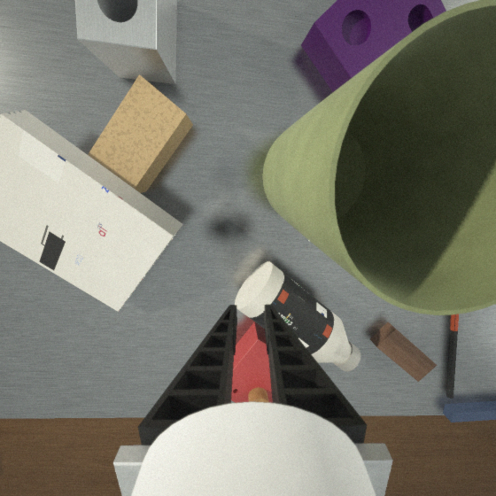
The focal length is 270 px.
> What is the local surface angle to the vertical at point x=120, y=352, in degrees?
90 degrees
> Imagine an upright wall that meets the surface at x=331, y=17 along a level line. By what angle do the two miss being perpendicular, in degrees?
0 degrees
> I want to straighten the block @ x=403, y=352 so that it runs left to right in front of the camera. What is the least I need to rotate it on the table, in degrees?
41 degrees
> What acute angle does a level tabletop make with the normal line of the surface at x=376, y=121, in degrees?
1 degree
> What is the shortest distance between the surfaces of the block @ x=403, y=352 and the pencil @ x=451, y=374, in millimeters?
25 mm
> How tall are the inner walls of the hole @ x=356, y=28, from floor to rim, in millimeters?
6 mm
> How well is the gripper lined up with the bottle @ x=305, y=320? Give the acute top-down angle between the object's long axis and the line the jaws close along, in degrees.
41 degrees
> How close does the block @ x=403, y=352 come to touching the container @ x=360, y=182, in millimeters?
147 mm
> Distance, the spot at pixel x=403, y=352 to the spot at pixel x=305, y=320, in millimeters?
157 mm
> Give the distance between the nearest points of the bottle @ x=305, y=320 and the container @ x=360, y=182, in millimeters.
42 mm
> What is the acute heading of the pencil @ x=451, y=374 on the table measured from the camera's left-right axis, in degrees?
81 degrees
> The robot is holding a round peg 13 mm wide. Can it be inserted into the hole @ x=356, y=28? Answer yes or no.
Yes
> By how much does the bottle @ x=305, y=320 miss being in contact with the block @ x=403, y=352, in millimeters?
31 mm
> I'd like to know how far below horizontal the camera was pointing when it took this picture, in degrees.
74 degrees
